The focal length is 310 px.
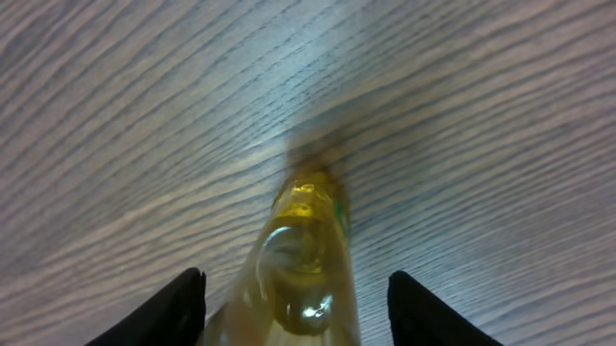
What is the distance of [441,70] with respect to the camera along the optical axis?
0.532 feet

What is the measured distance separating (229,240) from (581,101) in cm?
21.2

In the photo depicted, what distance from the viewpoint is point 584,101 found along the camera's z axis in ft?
0.53

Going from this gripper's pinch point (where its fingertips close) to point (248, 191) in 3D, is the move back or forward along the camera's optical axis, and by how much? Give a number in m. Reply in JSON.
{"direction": "forward", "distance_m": 0.095}

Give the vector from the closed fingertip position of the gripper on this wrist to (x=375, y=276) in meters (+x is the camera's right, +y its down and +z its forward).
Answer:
(0.045, 0.032, 0.103)

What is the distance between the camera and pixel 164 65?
0.17m

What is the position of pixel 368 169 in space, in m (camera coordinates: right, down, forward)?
(0.036, -0.001, 0.180)

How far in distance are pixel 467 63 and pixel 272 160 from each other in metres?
0.12

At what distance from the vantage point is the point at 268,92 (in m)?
0.17

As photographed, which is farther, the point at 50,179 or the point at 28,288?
the point at 28,288

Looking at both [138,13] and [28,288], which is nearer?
[138,13]

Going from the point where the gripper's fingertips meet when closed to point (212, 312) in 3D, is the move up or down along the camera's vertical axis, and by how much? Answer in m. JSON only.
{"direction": "down", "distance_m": 0.064}

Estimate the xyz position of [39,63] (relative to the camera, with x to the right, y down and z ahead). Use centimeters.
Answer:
(-15.5, -6.3, 18.0)

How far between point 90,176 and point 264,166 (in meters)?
0.11

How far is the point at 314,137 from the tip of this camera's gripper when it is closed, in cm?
9.9

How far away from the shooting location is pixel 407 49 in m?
0.16

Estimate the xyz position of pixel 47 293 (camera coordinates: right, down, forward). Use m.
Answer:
(-0.187, 0.089, 0.225)

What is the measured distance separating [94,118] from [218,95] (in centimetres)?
7.9

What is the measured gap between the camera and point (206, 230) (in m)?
0.20

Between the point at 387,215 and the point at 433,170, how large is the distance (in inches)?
1.46

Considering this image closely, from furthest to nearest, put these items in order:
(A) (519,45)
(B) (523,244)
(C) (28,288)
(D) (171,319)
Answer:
(C) (28,288) → (B) (523,244) → (A) (519,45) → (D) (171,319)

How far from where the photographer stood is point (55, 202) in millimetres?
204

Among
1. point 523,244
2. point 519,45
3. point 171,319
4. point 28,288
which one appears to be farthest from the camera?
point 28,288

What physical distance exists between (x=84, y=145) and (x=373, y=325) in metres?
0.22

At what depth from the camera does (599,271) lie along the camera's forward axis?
18.4cm

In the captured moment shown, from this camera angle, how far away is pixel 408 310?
7.7 centimetres

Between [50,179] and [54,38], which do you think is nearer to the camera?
[54,38]
